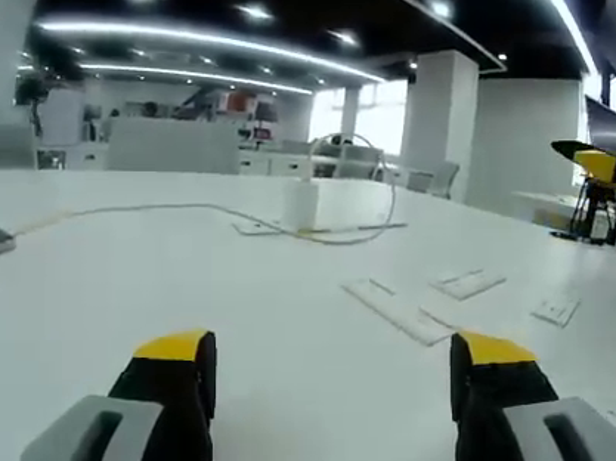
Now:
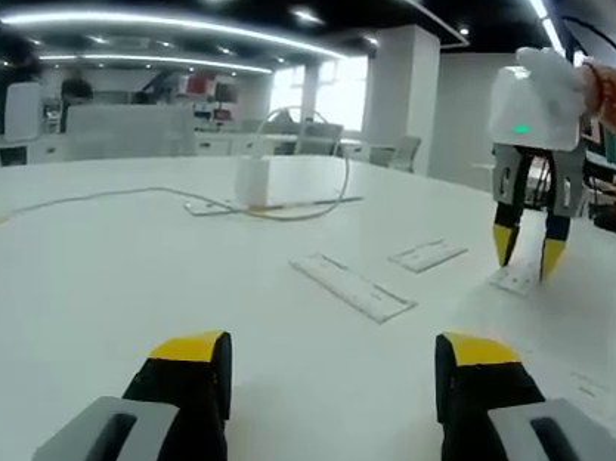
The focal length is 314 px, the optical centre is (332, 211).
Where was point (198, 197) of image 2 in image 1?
[246, 216]
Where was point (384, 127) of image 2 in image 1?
[423, 153]
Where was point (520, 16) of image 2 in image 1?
[557, 42]
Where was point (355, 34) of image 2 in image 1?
[395, 58]
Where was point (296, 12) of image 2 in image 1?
[336, 34]
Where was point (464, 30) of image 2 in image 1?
[502, 55]
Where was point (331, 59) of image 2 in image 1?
[371, 82]
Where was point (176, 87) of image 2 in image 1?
[217, 104]
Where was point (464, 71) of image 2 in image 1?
[502, 97]
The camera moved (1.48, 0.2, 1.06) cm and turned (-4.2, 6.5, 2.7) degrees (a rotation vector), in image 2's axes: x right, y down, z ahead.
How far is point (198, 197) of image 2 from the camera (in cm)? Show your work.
Same point in image 1: (246, 216)
Lens distortion: too large to triangulate
Estimated depth ≈ 46.9 cm
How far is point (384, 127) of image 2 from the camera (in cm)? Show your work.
Same point in image 1: (423, 153)
Lens distortion: small
With the camera's turn undone = (423, 153) rotated by (4.2, -6.5, -2.7) degrees = (383, 127)
Parallax in x = 383 - 384 = -1 px, too small to triangulate
Estimated depth ≈ 406.2 cm
